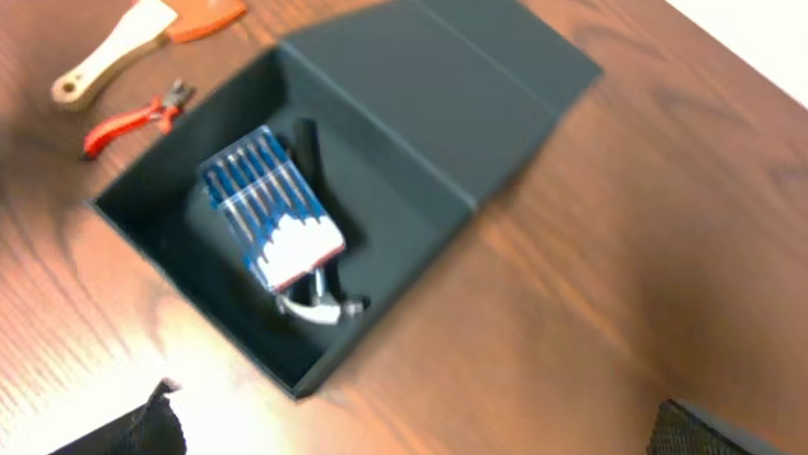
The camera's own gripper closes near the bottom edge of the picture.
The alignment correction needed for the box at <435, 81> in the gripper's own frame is 18 millimeters to the right and 37 millimeters up.
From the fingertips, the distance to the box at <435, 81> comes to 382 millimeters.
